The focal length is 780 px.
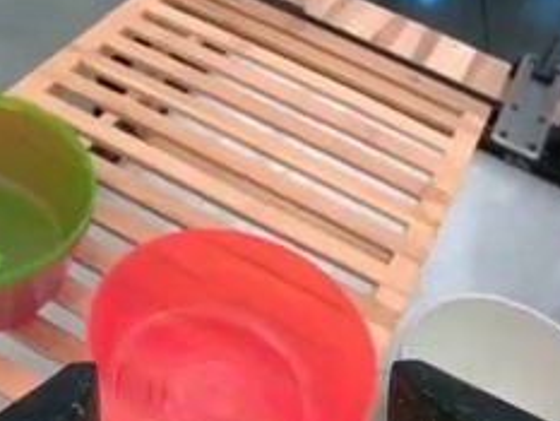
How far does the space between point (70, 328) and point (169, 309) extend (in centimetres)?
13.4

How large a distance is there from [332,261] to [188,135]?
0.116m

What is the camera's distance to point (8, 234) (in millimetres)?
356

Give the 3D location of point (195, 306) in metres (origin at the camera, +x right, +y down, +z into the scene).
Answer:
(-0.039, 0.043, 0.345)

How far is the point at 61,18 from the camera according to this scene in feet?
7.444

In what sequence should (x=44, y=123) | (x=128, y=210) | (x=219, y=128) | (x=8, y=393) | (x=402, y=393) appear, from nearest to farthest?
(x=402, y=393) < (x=8, y=393) < (x=44, y=123) < (x=128, y=210) < (x=219, y=128)

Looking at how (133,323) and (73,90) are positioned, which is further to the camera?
(73,90)

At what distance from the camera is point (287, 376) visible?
33.8cm

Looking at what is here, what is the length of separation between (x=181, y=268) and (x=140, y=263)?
20 millimetres

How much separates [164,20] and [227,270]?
0.264m

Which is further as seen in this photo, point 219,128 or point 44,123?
point 219,128

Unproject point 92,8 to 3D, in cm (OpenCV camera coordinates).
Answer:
(-57.4, -61.1, 234.5)

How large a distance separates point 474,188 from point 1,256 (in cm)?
55.7

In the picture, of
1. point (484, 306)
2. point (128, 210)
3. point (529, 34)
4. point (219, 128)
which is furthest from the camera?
point (529, 34)

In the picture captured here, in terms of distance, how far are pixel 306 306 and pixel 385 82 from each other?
26.5cm

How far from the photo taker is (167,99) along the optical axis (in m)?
0.484

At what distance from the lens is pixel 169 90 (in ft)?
1.607

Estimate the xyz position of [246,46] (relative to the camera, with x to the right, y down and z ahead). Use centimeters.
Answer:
(-2.6, -11.3, 54.9)

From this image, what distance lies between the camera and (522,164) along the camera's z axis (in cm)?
84.1

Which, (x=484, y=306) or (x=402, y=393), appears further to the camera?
(x=484, y=306)

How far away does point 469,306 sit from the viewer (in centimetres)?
58.3

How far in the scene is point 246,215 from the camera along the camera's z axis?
0.432 metres

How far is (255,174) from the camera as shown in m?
0.458
